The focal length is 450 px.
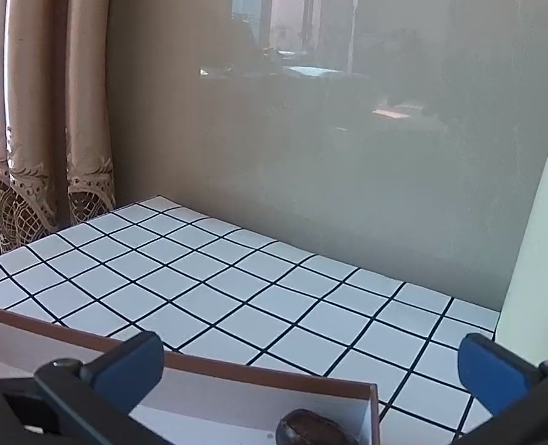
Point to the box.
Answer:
(262, 377)

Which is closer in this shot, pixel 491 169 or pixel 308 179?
pixel 491 169

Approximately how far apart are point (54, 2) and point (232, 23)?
25.3 cm

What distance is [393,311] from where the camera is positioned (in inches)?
14.31

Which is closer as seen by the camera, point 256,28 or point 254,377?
point 254,377

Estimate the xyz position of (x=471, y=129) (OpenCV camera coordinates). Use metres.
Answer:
(0.169, -0.081, 0.363)

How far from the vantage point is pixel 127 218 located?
0.512m

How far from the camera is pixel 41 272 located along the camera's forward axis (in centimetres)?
38.9

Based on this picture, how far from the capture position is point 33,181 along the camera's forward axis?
0.554 meters

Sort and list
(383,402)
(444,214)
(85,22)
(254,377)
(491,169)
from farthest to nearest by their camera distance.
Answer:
(85,22) → (444,214) → (491,169) → (383,402) → (254,377)

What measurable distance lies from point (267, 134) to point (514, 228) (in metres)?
0.270

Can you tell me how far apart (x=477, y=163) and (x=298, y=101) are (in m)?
0.189

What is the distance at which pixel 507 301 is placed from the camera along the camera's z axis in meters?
0.294

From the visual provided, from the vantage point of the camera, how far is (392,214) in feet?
1.402

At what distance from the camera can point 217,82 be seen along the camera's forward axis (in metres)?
0.508

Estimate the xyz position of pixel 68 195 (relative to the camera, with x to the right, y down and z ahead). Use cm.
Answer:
(-28.4, -3.7, 58.7)

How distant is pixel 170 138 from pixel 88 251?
0.671 feet

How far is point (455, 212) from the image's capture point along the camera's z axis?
391 mm
